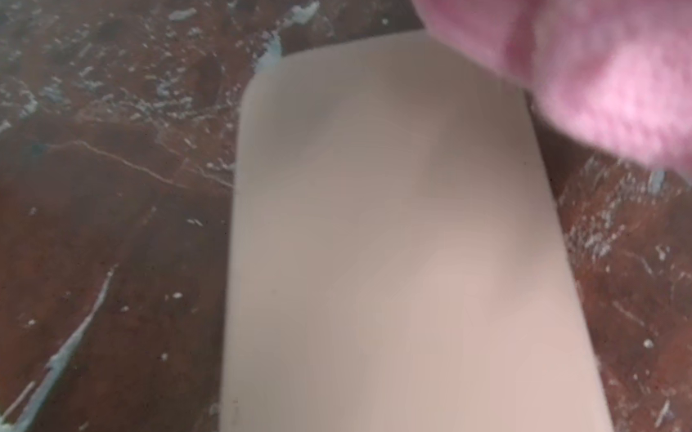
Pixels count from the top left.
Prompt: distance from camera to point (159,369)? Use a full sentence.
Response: From the viewpoint of this photo, point (159,369) is 149 millimeters away.

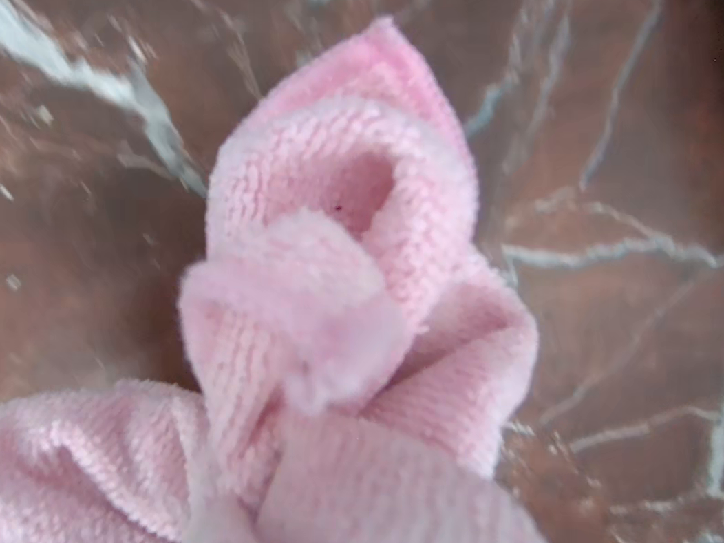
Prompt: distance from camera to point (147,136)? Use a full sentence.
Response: From the viewpoint of this photo, point (147,136) is 119 millimeters away.

